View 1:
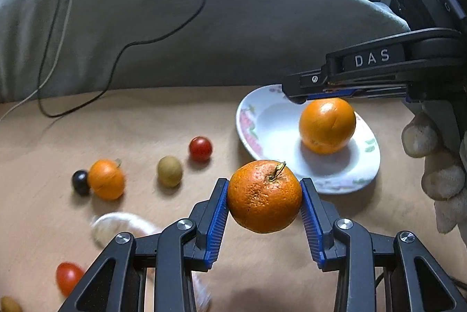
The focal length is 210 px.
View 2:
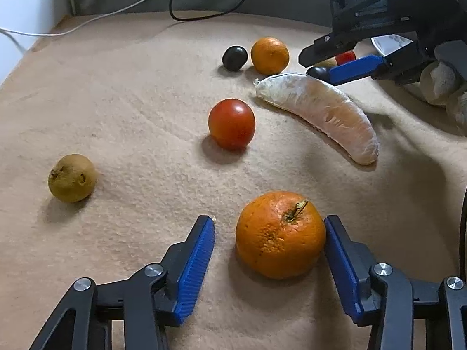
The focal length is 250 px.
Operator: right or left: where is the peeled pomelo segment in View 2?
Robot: right
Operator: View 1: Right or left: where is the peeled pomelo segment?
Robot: left
